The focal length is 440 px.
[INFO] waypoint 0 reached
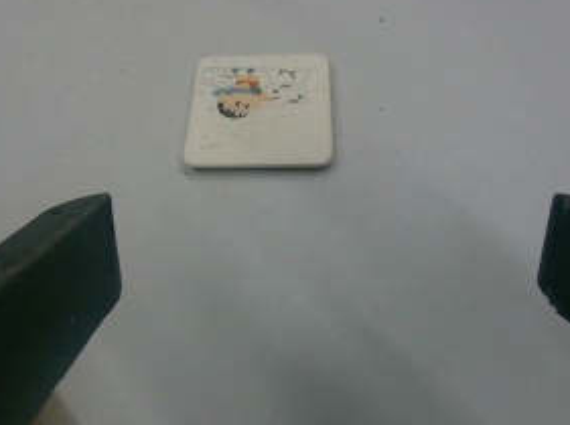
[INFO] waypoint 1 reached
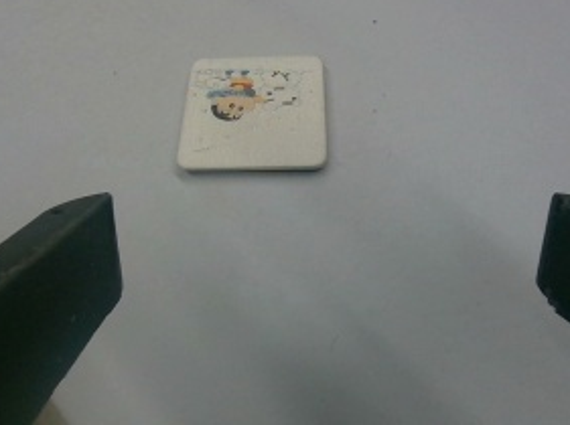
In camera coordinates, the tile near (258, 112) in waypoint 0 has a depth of one hundred eighty millimetres.
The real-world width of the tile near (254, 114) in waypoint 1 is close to fifty-eight millimetres.
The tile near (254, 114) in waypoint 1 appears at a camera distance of one hundred eighty millimetres.
